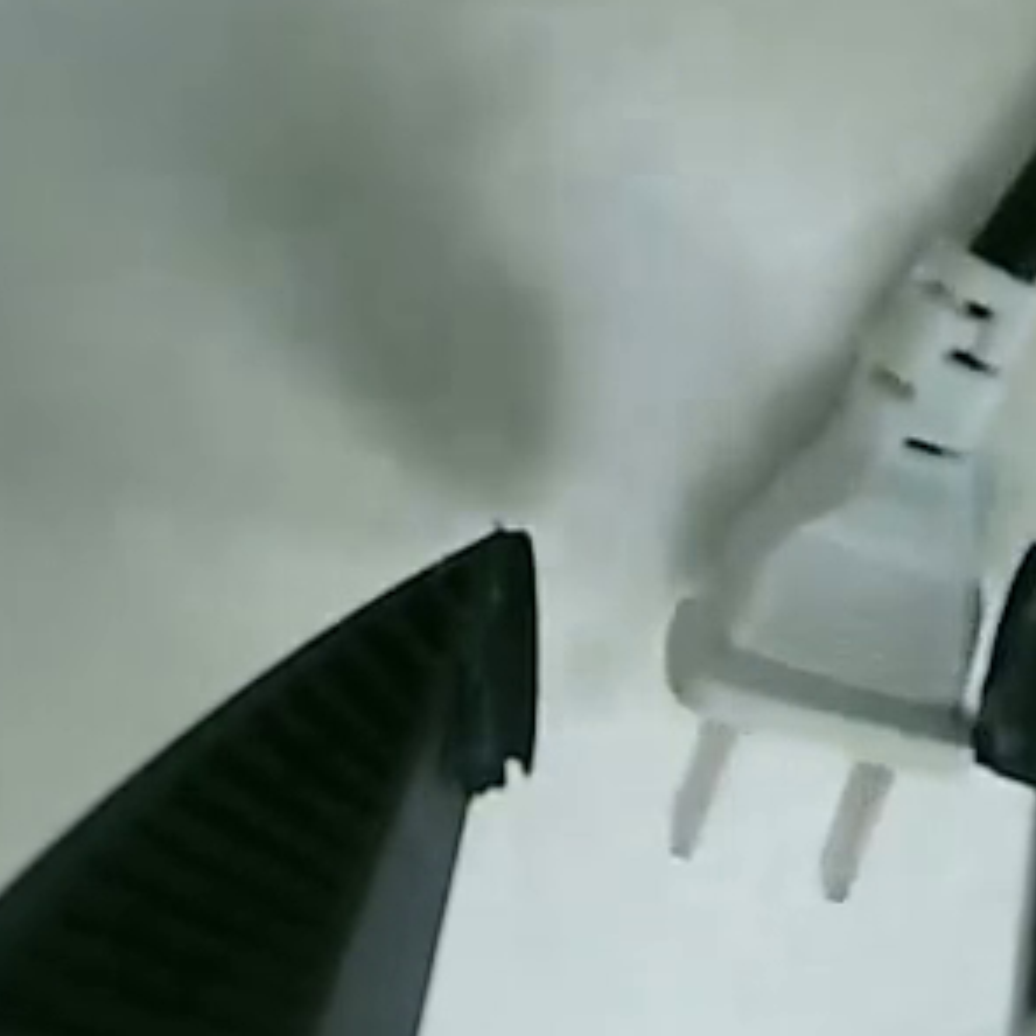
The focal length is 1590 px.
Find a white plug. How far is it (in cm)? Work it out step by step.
Location: (841, 624)
Edges: (727, 544), (989, 588)
Span in the image = √((989 - 727)² + (588 - 544)²) = 266 px
Real span ≈ 2.1 cm
Distance = focal length × real span / span in the image = 1590 × 2.1 / 266 = 12.6 cm
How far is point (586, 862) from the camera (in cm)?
14.7
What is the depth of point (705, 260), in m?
0.119
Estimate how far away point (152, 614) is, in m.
0.136
